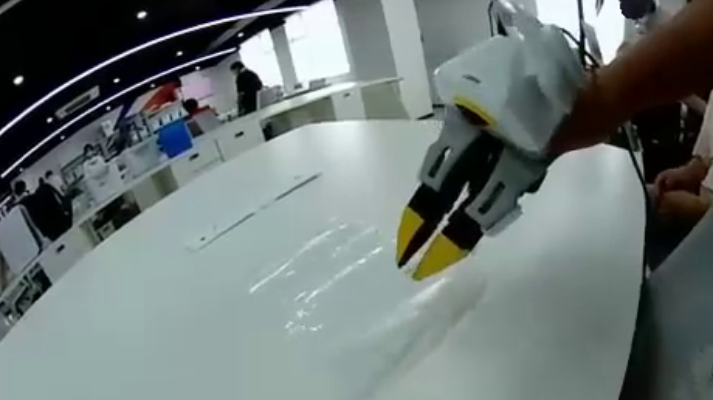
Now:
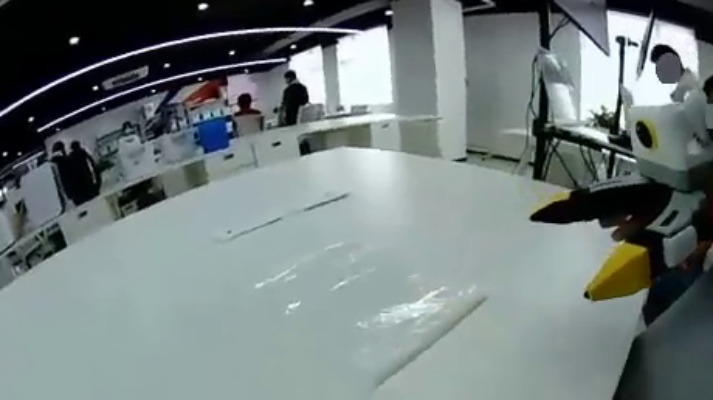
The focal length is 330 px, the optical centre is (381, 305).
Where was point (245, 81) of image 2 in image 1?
[199, 77]
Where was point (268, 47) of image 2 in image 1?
[216, 40]
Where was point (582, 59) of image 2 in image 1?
[537, 0]
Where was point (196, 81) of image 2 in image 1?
[149, 88]
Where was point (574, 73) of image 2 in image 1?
[532, 14]
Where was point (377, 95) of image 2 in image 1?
[333, 66]
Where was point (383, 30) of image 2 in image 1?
[329, 1]
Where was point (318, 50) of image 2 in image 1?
[266, 33]
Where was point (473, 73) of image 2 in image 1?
[427, 29]
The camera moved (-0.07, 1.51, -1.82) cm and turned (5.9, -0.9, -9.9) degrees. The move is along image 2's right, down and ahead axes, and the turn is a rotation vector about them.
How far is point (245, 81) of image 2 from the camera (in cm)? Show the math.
In image 1: (199, 77)
Lens distortion: too large to triangulate
Estimated depth ~ 508.7 cm
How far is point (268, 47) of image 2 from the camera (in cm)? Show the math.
In image 1: (216, 40)
Lens distortion: too large to triangulate
Estimated depth ~ 486.1 cm
